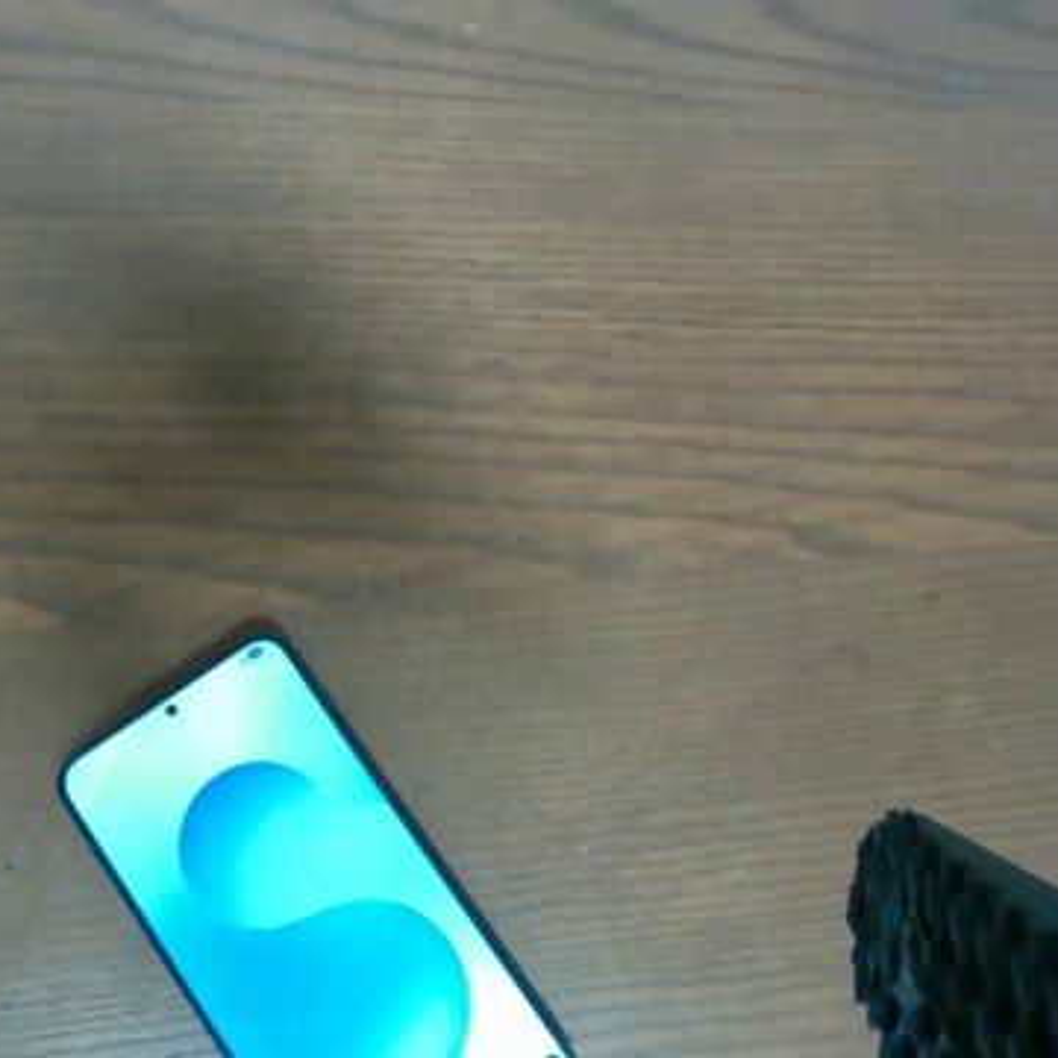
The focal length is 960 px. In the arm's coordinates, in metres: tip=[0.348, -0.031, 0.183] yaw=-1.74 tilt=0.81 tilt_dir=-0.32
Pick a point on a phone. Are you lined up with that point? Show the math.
Phone: at (318, 930)
Spot straight below the gripper: (299, 869)
Gap right in the picture ≈ 0.006 m
Gap up in the picture ≈ -0.016 m
Picture right, in the arm's axes = (cos(yaw), sin(yaw)) = (cos(-1.74), sin(-1.74)) = (-0.168, -0.986)
Picture up, in the arm's axes = (-sin(yaw), cos(yaw)) = (0.986, -0.168)
Move = gap right · picture right + gap up · picture up = 0.006 · (-0.168, -0.986) + (-0.016) · (0.986, -0.168) = (-0.017, -0.003) m
New position = tip + move = (0.348, -0.031) + (-0.017, -0.003) = (0.331, -0.034) m
Distance to move = √((-0.017)² + (-0.003)²) = 0.017 m
Lined up (within 0.02 m)? 0.017 < 0.02, so yes
